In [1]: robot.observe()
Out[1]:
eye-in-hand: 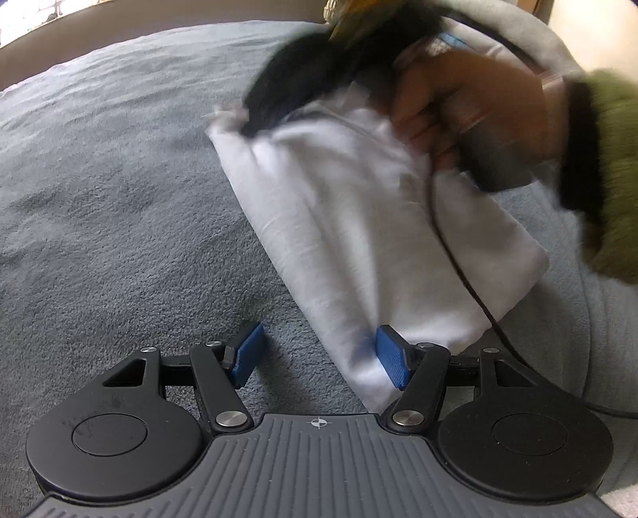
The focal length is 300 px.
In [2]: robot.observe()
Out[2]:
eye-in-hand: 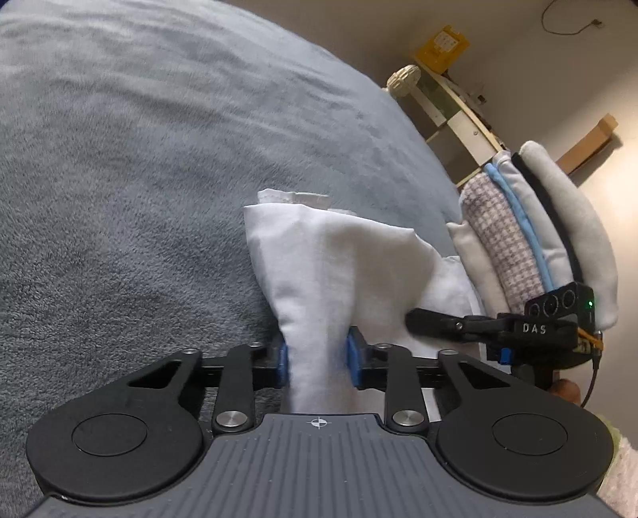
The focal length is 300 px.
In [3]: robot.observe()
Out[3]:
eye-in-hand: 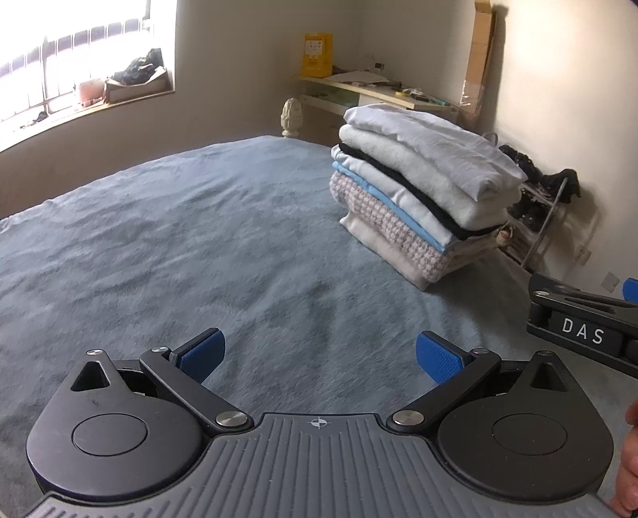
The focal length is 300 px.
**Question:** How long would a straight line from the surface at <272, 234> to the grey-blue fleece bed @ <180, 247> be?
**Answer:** 17.3cm

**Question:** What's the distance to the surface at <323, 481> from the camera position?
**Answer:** 4.3cm

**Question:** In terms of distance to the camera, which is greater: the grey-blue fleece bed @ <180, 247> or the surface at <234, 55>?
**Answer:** The surface at <234, 55>

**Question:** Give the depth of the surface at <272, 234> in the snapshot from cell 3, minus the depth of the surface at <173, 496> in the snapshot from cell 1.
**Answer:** 50.5cm

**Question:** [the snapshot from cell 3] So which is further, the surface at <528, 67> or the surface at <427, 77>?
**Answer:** The surface at <427, 77>

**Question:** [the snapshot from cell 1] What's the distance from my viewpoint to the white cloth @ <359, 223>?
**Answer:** 17.2cm

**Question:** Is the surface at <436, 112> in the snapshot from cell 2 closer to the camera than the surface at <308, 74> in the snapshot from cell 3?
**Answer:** Yep

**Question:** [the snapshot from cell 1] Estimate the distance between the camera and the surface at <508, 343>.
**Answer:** 16.9cm

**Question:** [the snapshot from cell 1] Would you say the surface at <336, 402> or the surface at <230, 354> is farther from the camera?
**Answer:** The surface at <336, 402>

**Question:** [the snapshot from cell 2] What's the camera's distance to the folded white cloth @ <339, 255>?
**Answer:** 15.3cm

